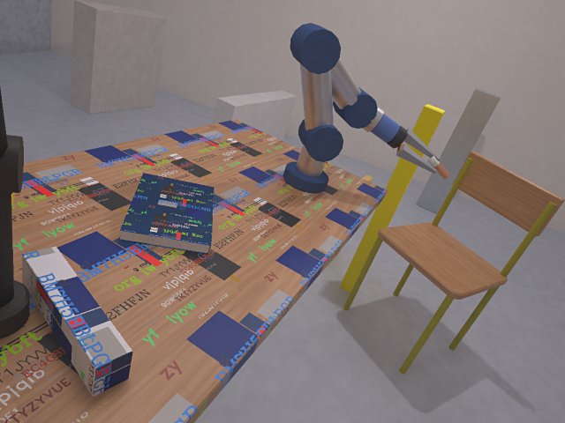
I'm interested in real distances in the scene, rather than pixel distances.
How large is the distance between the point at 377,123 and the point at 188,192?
1.739ft

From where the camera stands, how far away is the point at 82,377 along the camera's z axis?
41.8 centimetres

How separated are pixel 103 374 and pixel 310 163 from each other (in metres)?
0.693

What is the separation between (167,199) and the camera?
0.741 m

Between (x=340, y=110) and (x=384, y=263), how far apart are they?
5.193ft

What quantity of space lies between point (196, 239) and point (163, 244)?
52 mm

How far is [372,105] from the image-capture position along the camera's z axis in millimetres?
1009

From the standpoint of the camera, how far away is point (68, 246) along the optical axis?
587 mm

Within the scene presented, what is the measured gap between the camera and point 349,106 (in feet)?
3.273

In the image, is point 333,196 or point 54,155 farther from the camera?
point 54,155

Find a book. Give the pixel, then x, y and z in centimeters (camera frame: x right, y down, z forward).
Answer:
[170, 214], at (-19.6, 0.5, 70.2)

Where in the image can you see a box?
(77, 320)

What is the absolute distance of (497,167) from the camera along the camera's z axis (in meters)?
1.706

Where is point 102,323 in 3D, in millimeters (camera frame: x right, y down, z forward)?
(-195, 122, 434)

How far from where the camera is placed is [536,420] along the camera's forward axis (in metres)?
1.678

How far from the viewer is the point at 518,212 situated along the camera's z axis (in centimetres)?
164.9

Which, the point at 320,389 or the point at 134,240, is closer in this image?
the point at 134,240

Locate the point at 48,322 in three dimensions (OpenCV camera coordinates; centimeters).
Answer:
(-27.0, 12.9, 46.3)
